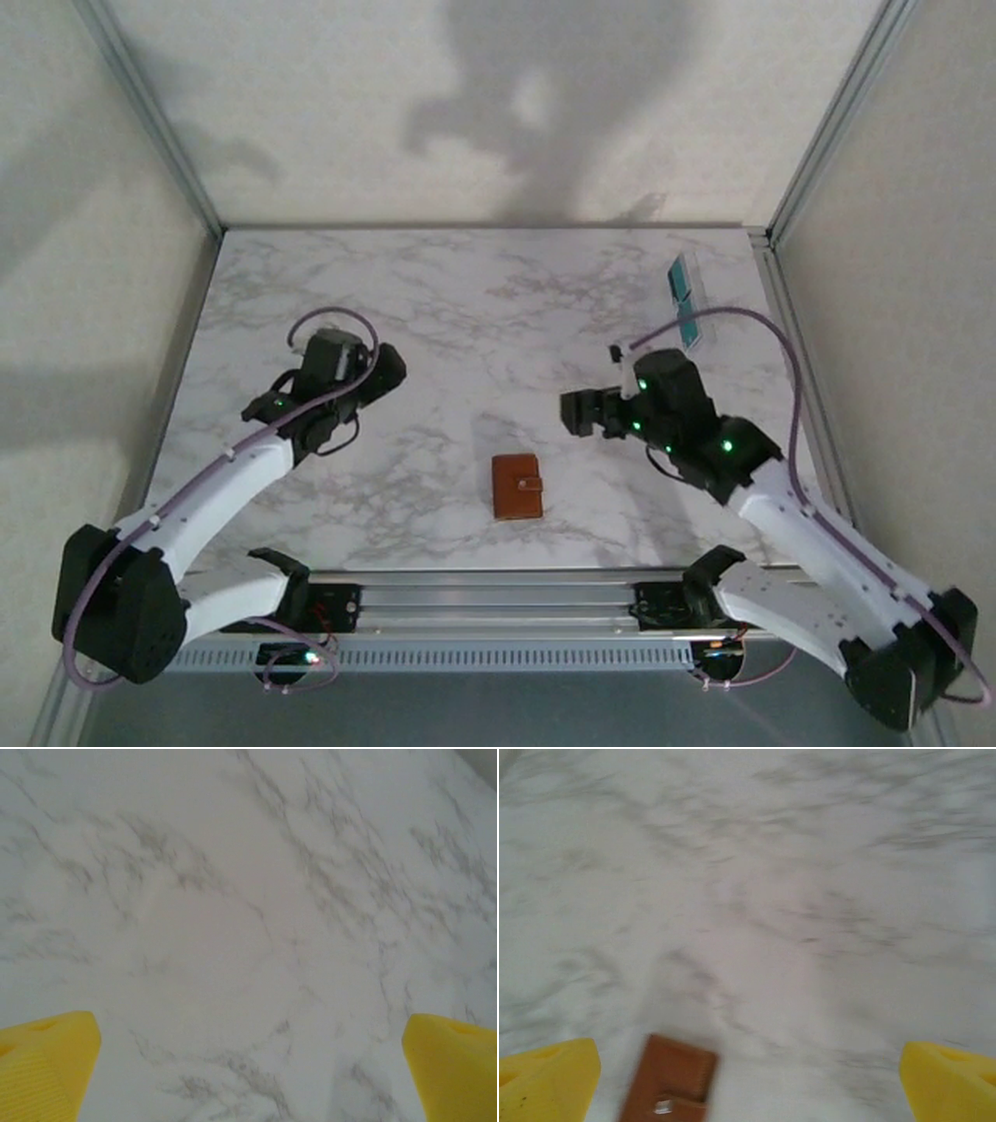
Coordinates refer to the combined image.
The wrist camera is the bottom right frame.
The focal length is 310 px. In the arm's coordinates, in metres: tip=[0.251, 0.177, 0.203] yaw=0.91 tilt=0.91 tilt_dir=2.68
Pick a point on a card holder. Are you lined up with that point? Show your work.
Card holder: pixel (671, 1079)
Spot straight below the gripper: (805, 1075)
Gap right in the picture ~ -0.115 m
Gap up in the picture ~ -0.003 m
Picture right, in the arm's axes = (cos(yaw), sin(yaw)) = (cos(0.91), sin(0.91)) = (0.614, 0.790)
Picture up, in the arm's axes = (-sin(yaw), cos(yaw)) = (-0.790, 0.614)
Move = gap right * picture right + gap up * picture up = -0.115 * (0.614, 0.790) + (-0.003) * (-0.790, 0.614) = (-0.068, -0.093) m
New position = tip + move = (0.251, 0.177) + (-0.068, -0.093) = (0.183, 0.084) m
Distance to move = sqrt((-0.068)**2 + (-0.093)**2) = 0.115 m
Lined up (within 0.02 m)? 0.115 >= 0.02, so no
